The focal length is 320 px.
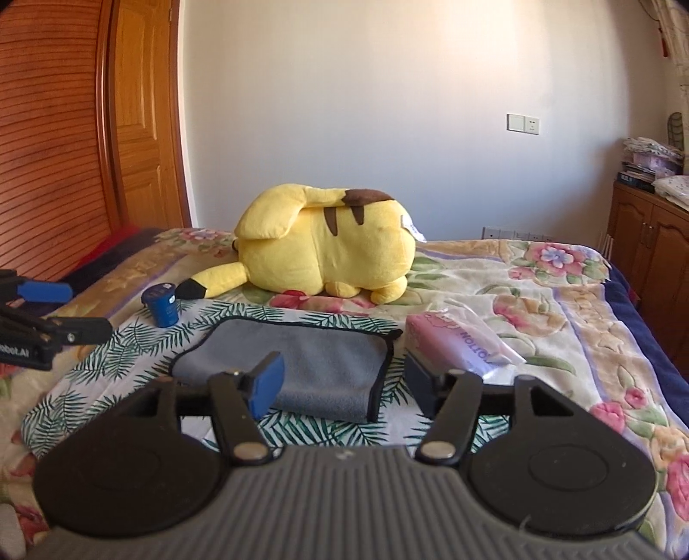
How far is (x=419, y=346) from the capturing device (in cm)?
41.7

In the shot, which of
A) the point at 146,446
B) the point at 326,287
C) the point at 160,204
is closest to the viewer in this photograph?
the point at 146,446

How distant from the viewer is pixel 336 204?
613 mm

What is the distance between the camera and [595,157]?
1.128 meters

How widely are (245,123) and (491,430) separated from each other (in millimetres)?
1719

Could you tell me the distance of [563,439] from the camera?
5.1cm

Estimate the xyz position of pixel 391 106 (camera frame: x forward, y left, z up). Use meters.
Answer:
(1.318, -0.211, 0.819)

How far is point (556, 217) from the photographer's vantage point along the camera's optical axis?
132.9 cm

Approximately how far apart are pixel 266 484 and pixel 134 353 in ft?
1.692

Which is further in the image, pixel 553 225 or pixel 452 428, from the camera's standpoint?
pixel 553 225

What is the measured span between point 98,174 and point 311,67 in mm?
1105

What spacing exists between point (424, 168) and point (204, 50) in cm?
141.6

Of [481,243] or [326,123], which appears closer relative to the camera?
[481,243]

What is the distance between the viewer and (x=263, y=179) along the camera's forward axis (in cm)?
163.1

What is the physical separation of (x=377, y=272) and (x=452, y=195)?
103.6 centimetres

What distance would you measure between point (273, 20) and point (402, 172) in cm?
107.6

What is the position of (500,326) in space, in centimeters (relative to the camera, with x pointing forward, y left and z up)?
(51.6, -27.4, -7.9)

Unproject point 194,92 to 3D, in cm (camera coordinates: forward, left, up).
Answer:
(146.1, 87.8, 109.8)

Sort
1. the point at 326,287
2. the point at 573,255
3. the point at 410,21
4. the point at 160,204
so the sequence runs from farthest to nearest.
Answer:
the point at 160,204 → the point at 410,21 → the point at 573,255 → the point at 326,287

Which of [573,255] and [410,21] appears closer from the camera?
[573,255]

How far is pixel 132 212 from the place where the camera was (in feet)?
4.321

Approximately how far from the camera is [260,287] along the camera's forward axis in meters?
0.637

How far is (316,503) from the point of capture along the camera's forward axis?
43mm
